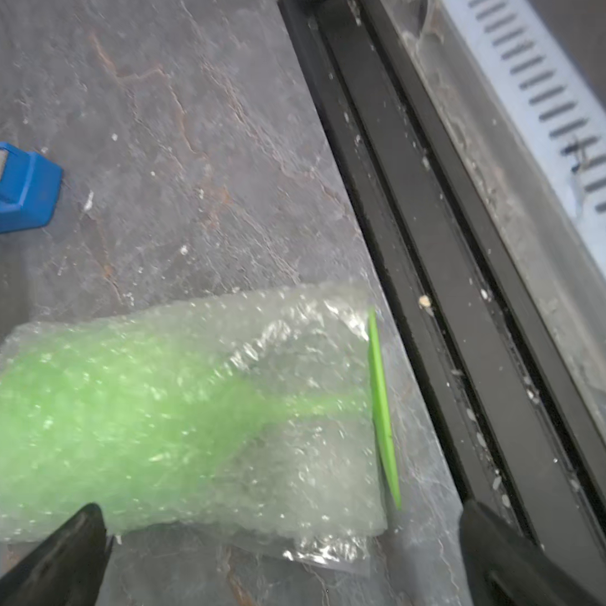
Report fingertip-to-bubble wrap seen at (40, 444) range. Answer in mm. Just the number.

117

